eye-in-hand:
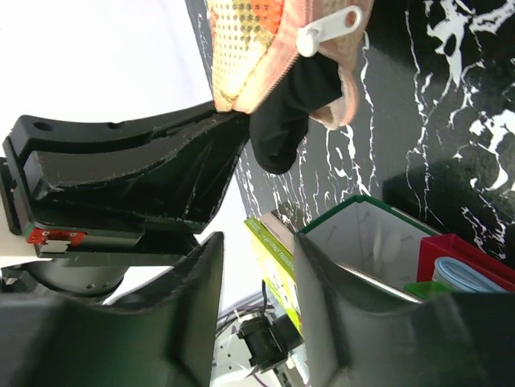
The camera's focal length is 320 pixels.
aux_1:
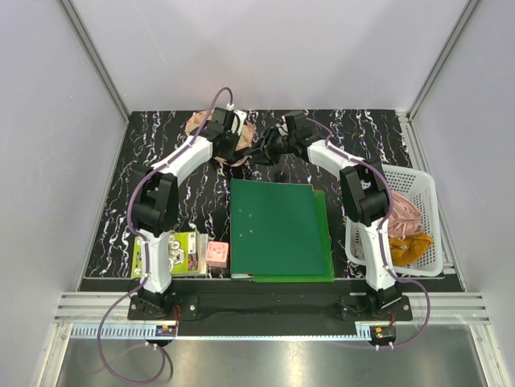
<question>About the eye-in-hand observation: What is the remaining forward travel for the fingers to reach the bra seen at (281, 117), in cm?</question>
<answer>2.6 cm</answer>
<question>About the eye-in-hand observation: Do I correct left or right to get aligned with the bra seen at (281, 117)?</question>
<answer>right</answer>
